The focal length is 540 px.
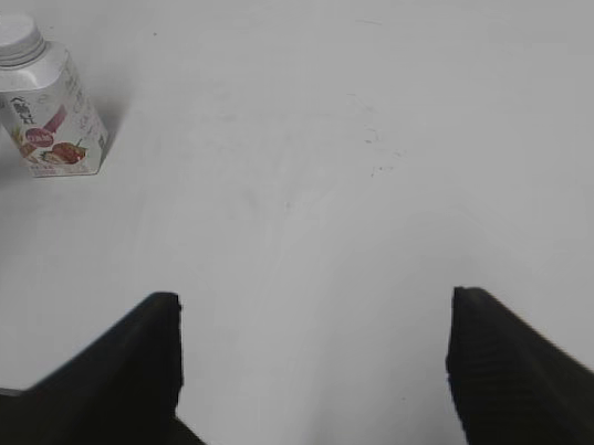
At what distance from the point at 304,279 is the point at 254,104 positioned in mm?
189

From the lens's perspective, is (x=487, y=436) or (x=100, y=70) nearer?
(x=487, y=436)

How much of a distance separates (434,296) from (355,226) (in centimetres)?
7.7

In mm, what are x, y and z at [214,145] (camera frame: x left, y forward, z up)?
(70, 461, 65)

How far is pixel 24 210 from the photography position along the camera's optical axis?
43.1 cm

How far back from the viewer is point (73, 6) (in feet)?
1.962

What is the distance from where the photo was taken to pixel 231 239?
0.399 m

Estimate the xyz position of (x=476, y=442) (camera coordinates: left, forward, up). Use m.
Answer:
(-0.035, 0.105, -0.043)

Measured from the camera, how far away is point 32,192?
44.2 cm

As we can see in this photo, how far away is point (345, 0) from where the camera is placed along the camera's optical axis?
571 millimetres

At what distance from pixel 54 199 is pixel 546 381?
0.424m

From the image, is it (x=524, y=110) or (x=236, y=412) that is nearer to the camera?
(x=236, y=412)

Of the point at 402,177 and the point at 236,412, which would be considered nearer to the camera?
the point at 236,412

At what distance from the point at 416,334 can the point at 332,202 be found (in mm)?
121

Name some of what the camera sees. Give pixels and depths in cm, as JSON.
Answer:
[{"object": "bottle", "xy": [47, 109], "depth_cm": 39.1}]

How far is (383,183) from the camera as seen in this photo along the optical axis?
421 millimetres

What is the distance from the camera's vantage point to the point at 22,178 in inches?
17.77

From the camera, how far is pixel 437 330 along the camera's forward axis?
344 millimetres
